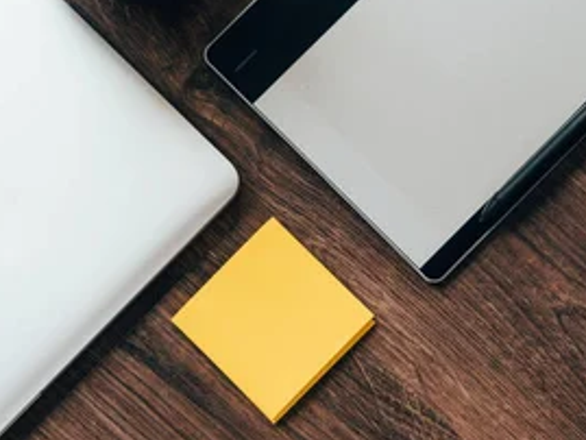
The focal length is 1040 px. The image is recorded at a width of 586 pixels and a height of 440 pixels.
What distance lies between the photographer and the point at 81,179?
27.4 inches

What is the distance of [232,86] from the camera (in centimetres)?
72

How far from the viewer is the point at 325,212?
2.42 ft

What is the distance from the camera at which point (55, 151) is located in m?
0.70

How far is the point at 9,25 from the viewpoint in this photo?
2.31 ft

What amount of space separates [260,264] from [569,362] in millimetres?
227

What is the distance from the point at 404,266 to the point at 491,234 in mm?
65

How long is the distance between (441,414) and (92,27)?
367mm

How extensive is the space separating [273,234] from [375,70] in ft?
0.44

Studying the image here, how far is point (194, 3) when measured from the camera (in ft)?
2.44

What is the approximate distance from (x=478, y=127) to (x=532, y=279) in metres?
0.12

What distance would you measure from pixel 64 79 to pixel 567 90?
0.34 metres

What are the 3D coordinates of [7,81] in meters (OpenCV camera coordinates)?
(-0.19, -0.09, 0.70)

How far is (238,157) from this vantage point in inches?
29.1

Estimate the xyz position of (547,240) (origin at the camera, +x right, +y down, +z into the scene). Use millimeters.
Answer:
(179, 15, 728)

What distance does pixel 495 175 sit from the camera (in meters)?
0.71

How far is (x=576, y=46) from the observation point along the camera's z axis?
0.70 meters

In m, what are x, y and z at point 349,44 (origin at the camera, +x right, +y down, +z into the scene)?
(0.04, -0.12, 0.71)
